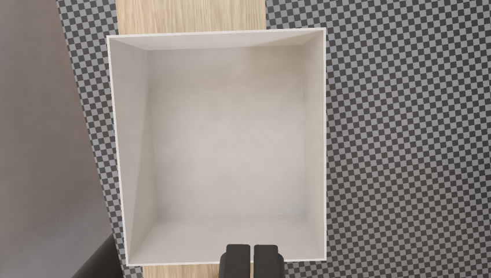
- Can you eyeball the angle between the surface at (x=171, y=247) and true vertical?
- 0°.
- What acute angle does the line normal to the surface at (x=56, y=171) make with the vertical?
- 90°.
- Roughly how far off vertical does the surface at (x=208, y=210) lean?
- 90°.
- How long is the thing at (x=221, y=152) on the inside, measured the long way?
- 11 inches.
